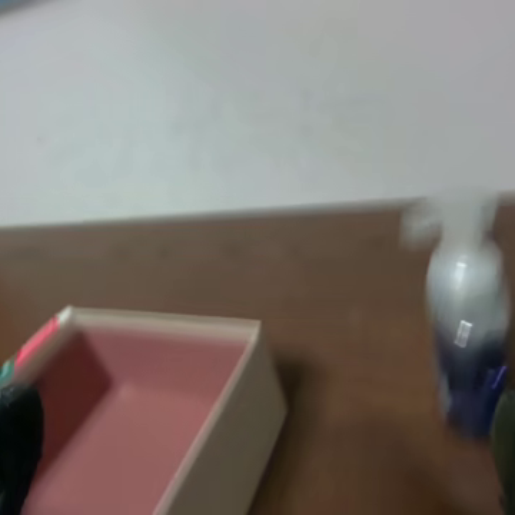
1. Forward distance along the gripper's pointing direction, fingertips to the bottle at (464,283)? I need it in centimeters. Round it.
17 cm along the approach axis.
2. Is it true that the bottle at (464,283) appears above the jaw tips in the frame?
Yes.
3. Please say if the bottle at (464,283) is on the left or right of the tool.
Going by the photo, right.
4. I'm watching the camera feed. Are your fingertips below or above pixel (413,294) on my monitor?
In the picture, the fingertips are below pixel (413,294).
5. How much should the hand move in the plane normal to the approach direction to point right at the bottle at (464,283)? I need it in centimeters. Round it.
It's 12 cm right and 6 cm down.
